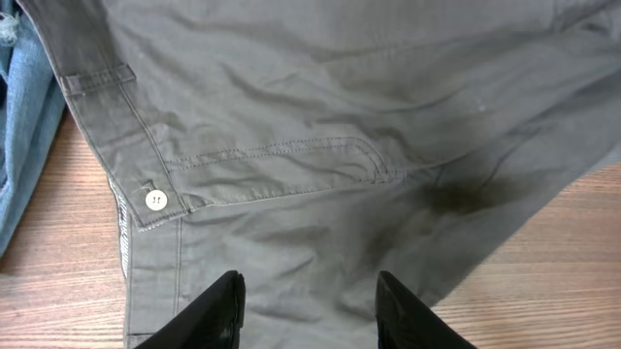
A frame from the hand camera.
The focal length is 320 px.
Input: Is point <253, 301> out past 660 millimeters from the camera? (Y/N)
Output: N.
Input: Depth to point <561, 112>, please. Tell me briefly.
Output: Looks like 304 millimeters.
Input: does the camera sit more than 100 millimeters from point <64, 106>
(Y/N)
Output: Y.
Input: checking depth order, point <550, 174> or point <166, 216> nearer the camera? Answer in a sentence.
Output: Point <166, 216> is nearer the lens.
Input: What's the depth to point <473, 101>? Answer in a sentence.
Output: I'd say 284 millimeters.
Input: Work out how far point <400, 89> is from the camera's viewpoint. Answer in a sentence.
Output: Its depth is about 272 millimeters.
Input: What is the true 3D distance from point <400, 89> to point <166, 216>? Tell me briefly.
Output: roughly 218 millimeters
